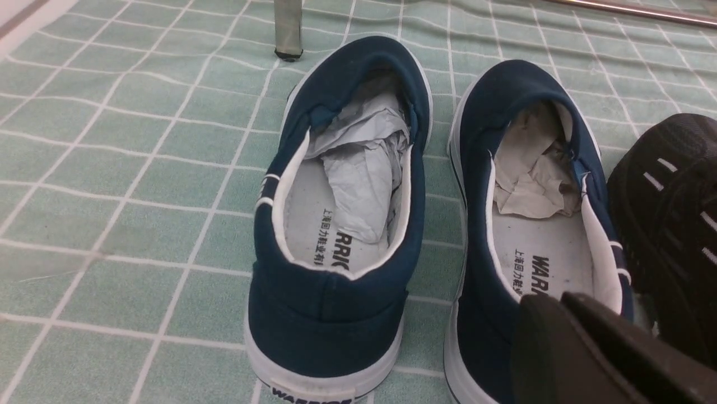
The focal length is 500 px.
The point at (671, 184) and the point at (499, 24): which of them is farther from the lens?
The point at (499, 24)
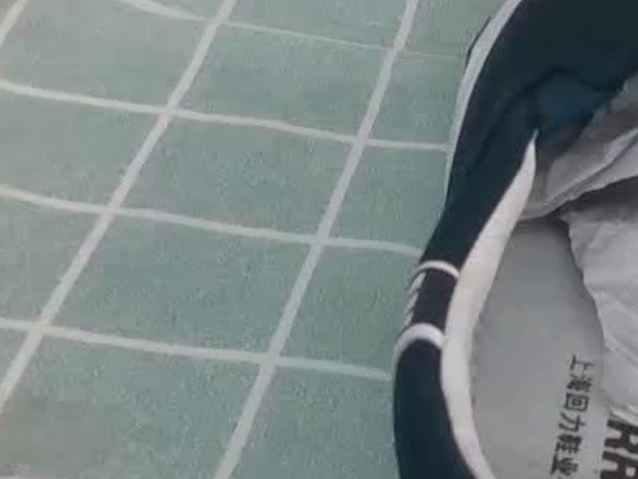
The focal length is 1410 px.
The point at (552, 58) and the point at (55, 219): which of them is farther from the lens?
The point at (55, 219)
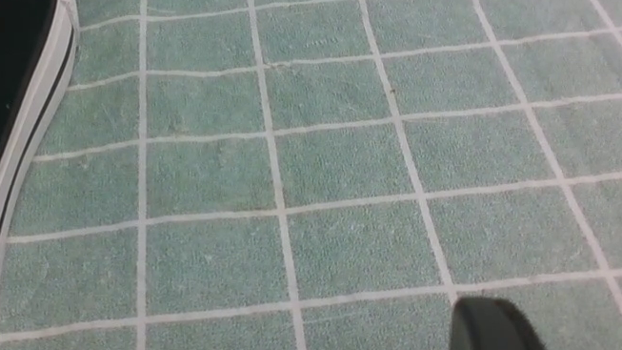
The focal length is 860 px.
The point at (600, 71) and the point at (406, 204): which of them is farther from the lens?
The point at (600, 71)
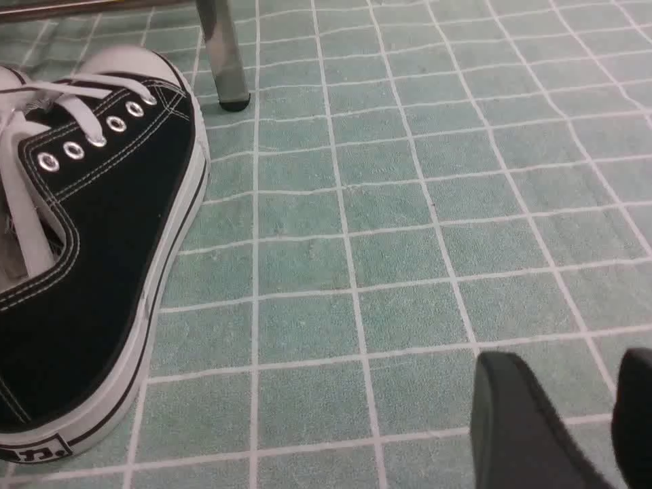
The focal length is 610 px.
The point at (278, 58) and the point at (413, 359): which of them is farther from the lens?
The point at (278, 58)
